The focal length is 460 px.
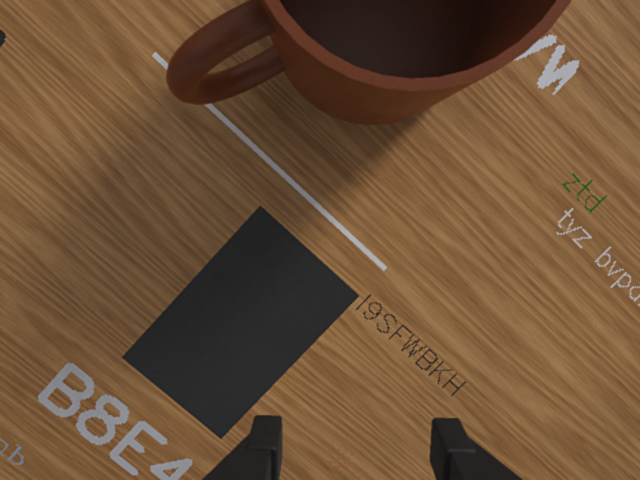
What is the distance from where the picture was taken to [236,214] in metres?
0.201

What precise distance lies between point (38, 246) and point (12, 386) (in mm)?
68

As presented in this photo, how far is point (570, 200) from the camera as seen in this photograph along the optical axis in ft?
0.665

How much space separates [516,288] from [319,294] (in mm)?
89

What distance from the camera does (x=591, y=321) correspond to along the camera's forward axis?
0.211 meters

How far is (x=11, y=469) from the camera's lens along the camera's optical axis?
218 mm

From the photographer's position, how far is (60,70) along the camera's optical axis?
0.628 ft

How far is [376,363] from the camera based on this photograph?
0.213 m

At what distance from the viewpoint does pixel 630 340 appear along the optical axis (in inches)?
8.38

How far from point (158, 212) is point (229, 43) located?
10.1 cm

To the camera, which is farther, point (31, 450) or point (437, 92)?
point (31, 450)

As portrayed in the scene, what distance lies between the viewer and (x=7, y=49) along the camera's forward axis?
0.190m

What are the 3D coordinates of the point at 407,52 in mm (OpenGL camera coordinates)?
(36, 77, -189)

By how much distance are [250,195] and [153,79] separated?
0.205 ft

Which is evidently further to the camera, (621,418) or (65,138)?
(621,418)

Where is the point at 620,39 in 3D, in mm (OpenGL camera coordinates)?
(126, 84, -193)
